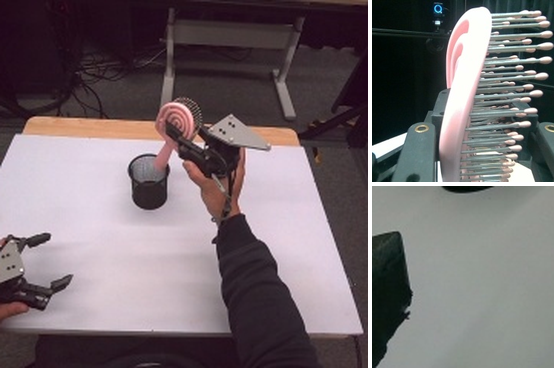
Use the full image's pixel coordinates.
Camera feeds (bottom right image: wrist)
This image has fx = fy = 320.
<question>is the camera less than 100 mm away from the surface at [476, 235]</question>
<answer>No.</answer>
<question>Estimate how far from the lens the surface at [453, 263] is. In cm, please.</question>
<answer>Around 23.5 cm.</answer>
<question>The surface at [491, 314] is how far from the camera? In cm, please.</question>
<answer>Around 18.8 cm.</answer>
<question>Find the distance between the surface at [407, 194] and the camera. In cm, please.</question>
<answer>Around 33.9 cm.</answer>
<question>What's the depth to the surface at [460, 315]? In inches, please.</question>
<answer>Around 7.7 in.</answer>
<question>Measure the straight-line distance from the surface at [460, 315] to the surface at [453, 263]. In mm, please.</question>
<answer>Around 52 mm.</answer>
